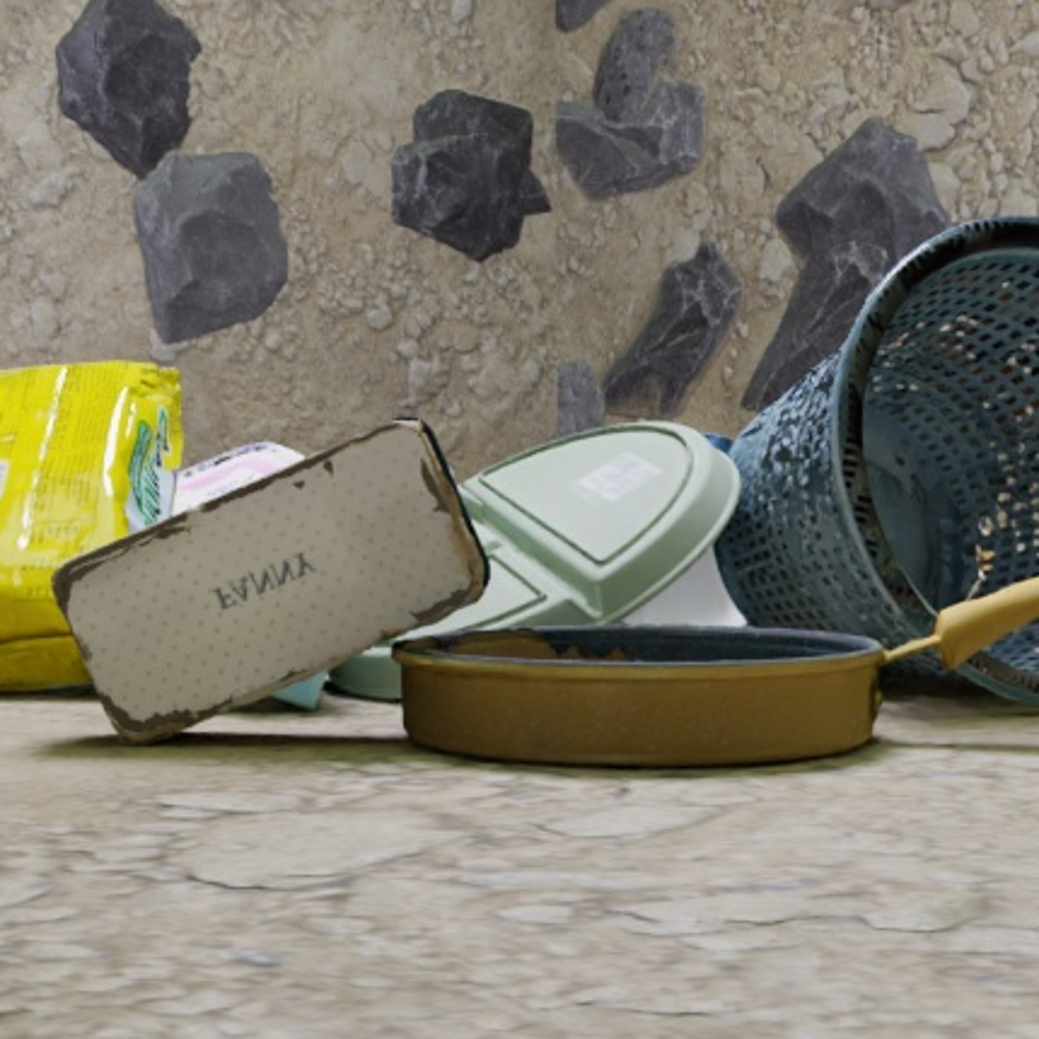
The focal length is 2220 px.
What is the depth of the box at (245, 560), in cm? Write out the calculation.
Edges: (83, 665), (462, 504)
Actual size ≈ 17.0 cm
Apparent size = √((462 - 83)² + (665 - 504)²) = 412 px
Depth = focal length × actual size / apparent size = 2220 × 17.0 / 412 = 91.6 cm
